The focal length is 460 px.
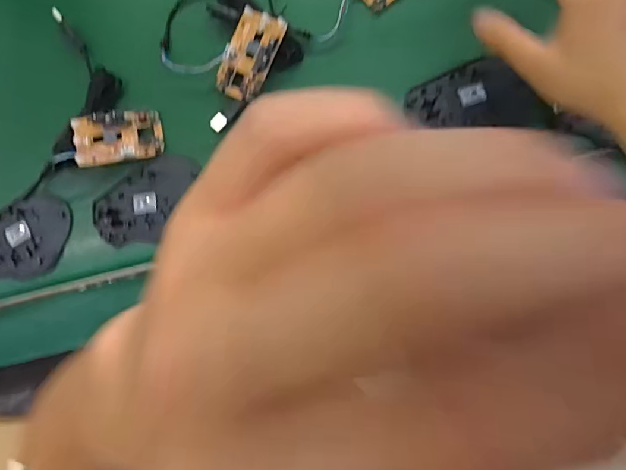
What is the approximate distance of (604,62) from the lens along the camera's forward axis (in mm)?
302

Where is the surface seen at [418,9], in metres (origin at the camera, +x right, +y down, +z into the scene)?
(0.101, -0.218, 0.423)

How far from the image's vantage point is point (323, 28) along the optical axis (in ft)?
1.359

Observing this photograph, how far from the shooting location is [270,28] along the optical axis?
0.402 metres

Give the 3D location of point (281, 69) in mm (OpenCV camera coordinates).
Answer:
(-30, -157, 414)

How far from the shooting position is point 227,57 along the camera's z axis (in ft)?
1.345

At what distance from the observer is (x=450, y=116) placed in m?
0.415

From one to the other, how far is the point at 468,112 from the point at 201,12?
272 mm

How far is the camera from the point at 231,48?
16.14 inches

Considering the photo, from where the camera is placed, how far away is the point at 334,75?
1.367ft

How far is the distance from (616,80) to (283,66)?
0.843 feet

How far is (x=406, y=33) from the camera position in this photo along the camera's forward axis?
421mm

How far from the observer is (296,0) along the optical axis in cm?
41.6

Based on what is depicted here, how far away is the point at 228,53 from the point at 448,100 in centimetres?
20.8

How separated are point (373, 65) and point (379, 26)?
0.141 ft

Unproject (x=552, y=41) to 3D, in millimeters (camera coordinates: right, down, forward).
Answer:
(169, -139, 322)

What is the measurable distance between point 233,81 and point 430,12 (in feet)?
0.653
